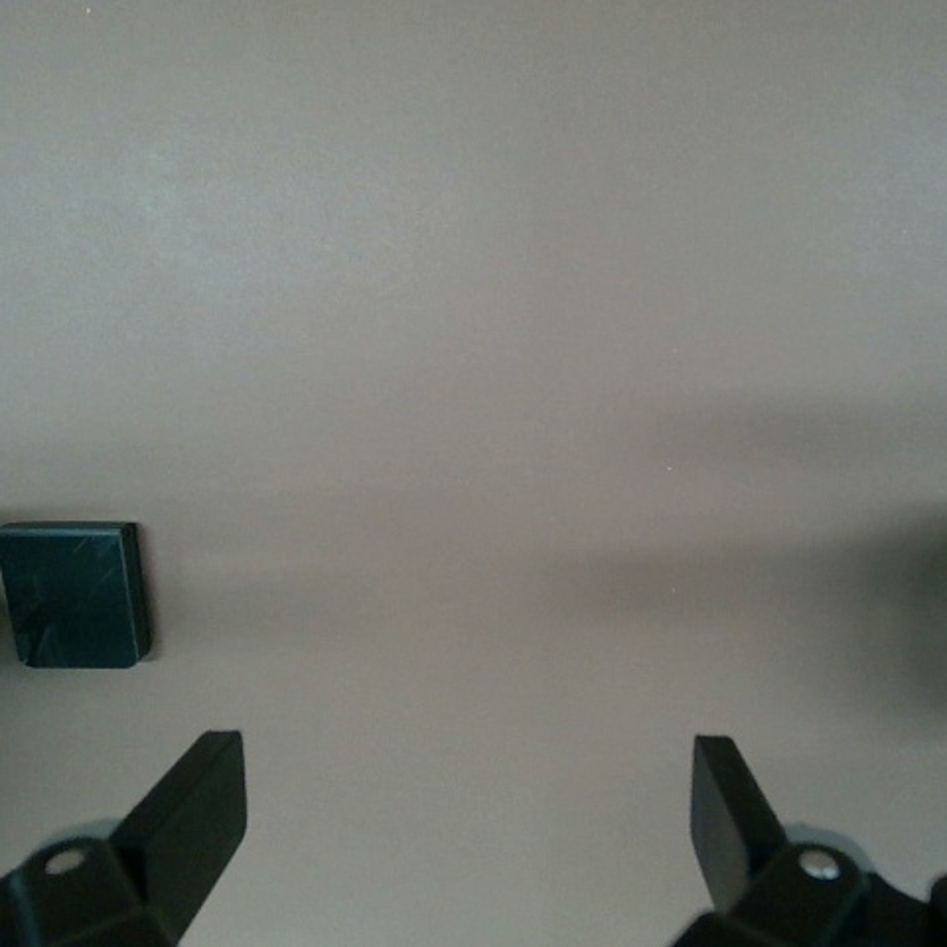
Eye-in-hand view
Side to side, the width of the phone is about 8 centimeters.
